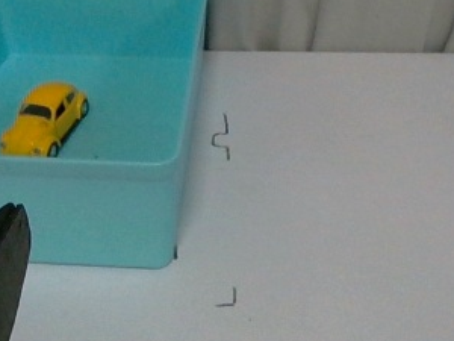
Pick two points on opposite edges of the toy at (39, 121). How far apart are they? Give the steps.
Actual size ≈ 4.5 cm
Edge pixels: (20, 109), (65, 137)
Size in the image = √((65 - 20)² + (137 - 109)²) = 53 px
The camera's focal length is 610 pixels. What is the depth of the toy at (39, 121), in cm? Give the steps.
Distance from the camera = focal length × actual size / size in the image = 610 × 4.5 / 53 = 51.8 cm
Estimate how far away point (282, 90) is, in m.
0.628
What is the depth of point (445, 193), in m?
0.490
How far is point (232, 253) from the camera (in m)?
0.431
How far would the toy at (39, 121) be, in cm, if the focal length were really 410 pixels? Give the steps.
Distance from the camera = focal length × actual size / size in the image = 410 × 4.5 / 53 = 34.8 cm
